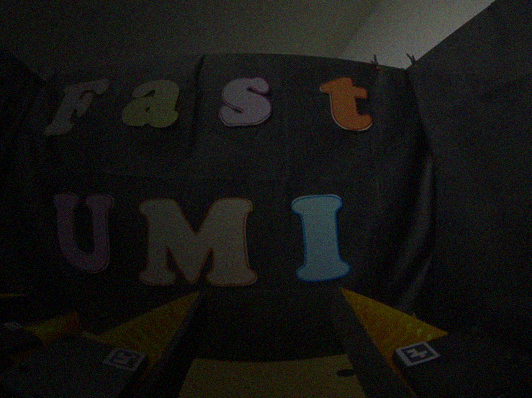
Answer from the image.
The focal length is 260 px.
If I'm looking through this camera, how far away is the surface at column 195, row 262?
Roughly 75.3 centimetres
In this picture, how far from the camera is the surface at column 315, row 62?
Roughly 95.1 centimetres
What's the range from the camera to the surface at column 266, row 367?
Roughly 69.4 centimetres
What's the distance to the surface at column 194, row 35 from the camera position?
Roughly 179.5 centimetres
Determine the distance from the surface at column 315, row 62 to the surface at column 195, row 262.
Roughly 103.0 centimetres
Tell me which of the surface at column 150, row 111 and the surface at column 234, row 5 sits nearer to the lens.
The surface at column 150, row 111
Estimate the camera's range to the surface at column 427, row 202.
Roughly 86.0 centimetres
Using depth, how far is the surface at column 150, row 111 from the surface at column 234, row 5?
Roughly 151.9 centimetres
